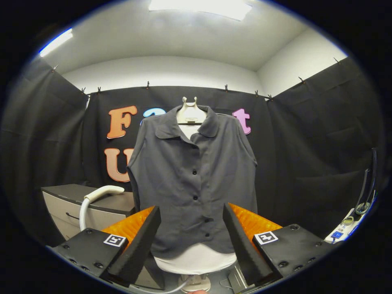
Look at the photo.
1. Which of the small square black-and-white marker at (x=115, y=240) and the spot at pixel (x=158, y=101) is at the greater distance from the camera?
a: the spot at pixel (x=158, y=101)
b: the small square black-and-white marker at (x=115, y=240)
a
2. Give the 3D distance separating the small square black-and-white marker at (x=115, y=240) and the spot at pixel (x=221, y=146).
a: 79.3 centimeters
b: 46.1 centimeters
b
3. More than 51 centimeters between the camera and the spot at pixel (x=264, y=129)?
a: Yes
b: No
a
